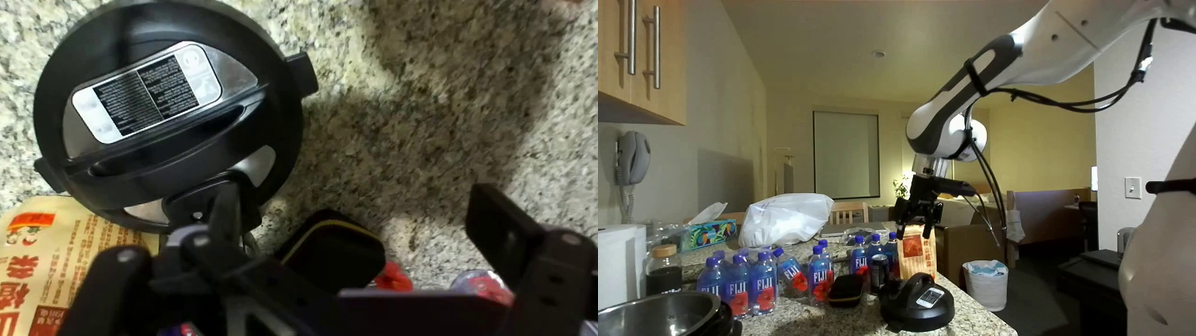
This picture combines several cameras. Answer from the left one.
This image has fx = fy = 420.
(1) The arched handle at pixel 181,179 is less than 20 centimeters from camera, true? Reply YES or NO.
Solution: NO
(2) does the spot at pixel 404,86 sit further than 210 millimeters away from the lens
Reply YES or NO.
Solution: YES
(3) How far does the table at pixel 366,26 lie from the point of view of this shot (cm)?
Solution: 37 centimeters
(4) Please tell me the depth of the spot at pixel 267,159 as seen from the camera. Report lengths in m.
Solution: 0.36 meters
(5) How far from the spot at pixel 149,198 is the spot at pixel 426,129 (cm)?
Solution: 28 centimeters
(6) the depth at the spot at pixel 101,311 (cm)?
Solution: 9 centimeters
